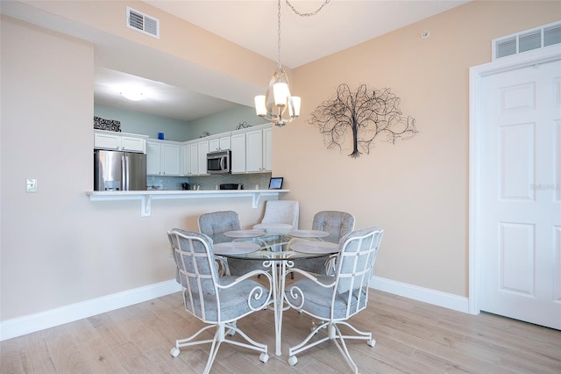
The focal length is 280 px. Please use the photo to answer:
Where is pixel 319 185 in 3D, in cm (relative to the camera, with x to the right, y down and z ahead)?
(53, -2, 379)

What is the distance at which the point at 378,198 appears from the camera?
127 inches

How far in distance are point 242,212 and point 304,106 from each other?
1.72m

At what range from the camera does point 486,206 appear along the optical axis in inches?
103

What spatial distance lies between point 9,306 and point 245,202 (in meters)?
2.47

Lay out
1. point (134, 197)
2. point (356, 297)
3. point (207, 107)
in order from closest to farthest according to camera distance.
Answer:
point (356, 297), point (134, 197), point (207, 107)

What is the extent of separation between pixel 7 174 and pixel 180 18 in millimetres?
2070

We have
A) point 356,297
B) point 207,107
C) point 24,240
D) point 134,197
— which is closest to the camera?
point 356,297

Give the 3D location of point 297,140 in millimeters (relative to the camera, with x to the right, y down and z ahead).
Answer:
(248, -680, 4055)

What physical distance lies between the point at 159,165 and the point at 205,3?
4457 millimetres

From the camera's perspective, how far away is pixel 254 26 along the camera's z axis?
3023 mm

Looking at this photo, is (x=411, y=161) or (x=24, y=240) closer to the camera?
(x=24, y=240)

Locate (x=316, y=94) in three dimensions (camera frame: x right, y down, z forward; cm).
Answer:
(49, -127, 383)

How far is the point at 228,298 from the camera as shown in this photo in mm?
1757

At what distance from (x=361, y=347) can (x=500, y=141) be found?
2172mm

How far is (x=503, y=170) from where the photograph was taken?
2525 mm

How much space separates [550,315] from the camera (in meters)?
2.30

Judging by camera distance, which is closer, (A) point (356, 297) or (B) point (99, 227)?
(A) point (356, 297)

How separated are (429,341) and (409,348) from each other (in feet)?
0.72

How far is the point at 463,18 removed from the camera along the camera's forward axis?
2.65 m

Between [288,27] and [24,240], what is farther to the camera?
[288,27]

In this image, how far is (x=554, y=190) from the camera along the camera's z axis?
2287mm

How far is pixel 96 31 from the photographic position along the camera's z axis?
238 cm
